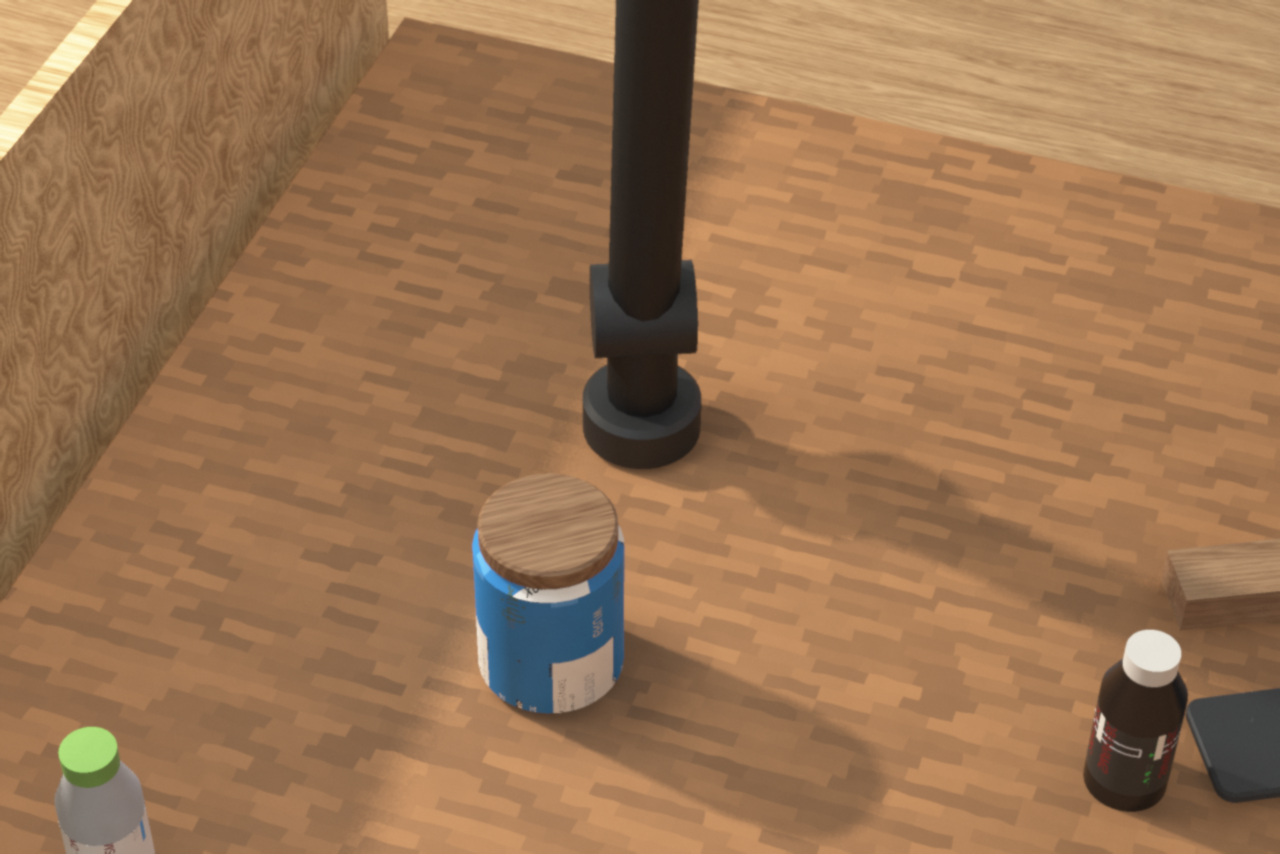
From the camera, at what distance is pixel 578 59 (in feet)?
6.610

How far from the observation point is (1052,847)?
4.919 feet

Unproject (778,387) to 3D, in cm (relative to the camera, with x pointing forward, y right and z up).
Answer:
(176.3, 9.2, 2.6)

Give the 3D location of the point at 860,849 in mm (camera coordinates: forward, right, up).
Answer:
(1497, 124, -238)

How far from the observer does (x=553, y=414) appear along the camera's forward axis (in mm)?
1743

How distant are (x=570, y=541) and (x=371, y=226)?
0.459 m

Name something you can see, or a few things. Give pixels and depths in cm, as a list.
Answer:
- jar (549, 593): 148.8 cm

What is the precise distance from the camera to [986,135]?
127.55 inches

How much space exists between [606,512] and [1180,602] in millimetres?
365

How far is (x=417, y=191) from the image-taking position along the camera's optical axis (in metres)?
1.903

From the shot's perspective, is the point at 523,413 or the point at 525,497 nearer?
the point at 525,497

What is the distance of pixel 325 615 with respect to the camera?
161.8 cm

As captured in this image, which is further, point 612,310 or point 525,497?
point 612,310

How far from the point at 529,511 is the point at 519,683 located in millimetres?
107

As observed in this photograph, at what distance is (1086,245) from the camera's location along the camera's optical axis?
186.7 centimetres

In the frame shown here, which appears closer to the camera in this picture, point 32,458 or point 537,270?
point 32,458

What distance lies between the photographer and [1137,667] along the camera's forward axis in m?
1.447

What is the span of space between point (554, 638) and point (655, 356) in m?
0.228
